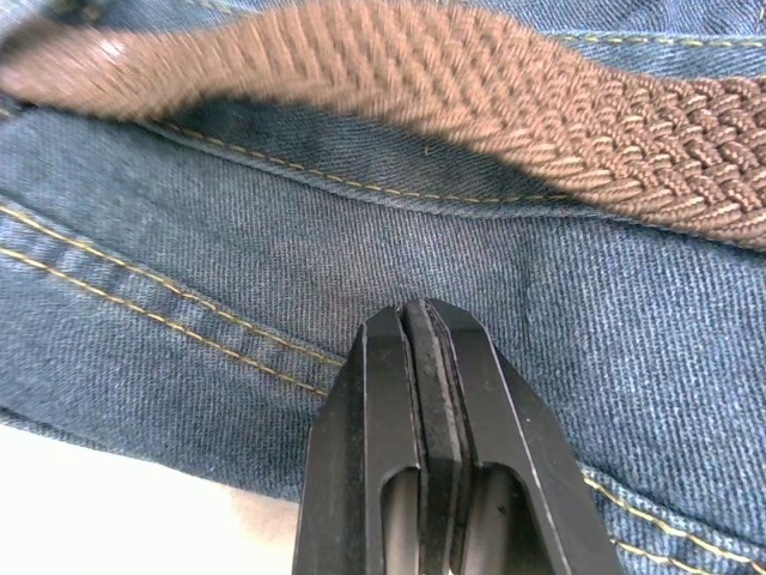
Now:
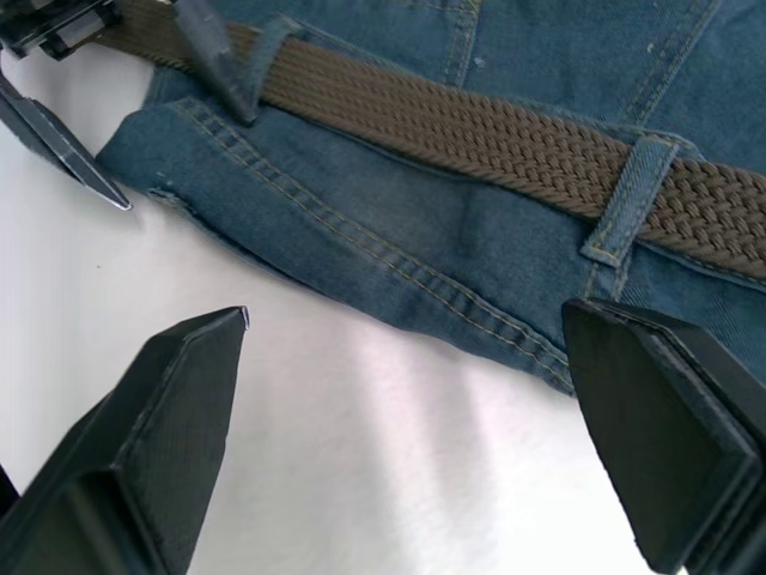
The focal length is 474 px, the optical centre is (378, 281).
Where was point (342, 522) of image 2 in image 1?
out of view
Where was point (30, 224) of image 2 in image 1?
out of view
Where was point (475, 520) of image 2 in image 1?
out of view
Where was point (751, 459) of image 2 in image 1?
on the gripper
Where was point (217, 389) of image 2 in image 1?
on the gripper
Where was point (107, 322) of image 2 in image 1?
out of view
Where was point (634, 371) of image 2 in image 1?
on the gripper
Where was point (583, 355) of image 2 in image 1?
on the gripper
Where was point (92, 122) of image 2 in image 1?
out of view
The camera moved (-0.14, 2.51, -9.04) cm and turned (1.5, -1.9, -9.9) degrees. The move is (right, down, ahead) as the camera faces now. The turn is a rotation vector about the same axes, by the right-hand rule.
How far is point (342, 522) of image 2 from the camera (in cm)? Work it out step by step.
Same point in image 1: out of view, so can't triangulate
Depth ≈ 17.7 cm
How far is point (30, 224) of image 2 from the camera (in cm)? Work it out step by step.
Same point in image 1: out of view, so can't triangulate
Depth ≈ 22.5 cm
